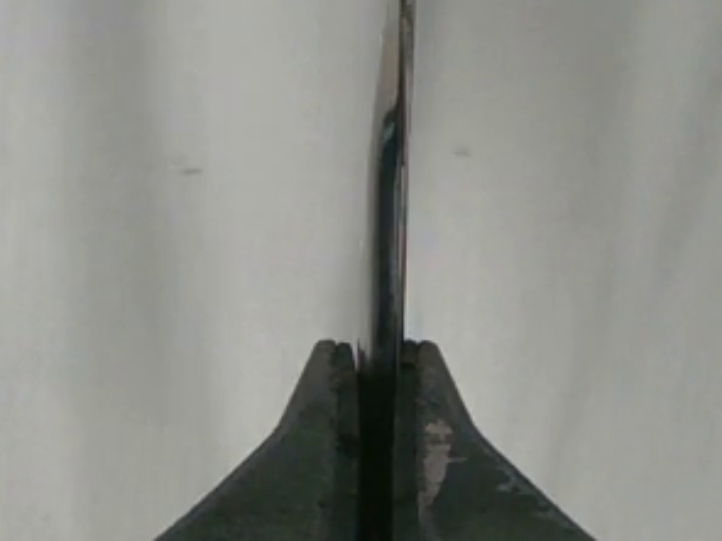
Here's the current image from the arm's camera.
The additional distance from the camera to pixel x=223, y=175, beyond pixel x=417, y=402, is 126 mm.
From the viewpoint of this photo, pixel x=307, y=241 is 250 mm away.
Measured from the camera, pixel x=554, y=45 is 253 mm away.
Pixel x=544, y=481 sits 274 mm from the camera.
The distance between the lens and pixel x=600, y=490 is 278 mm.
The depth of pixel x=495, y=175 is 256 mm.
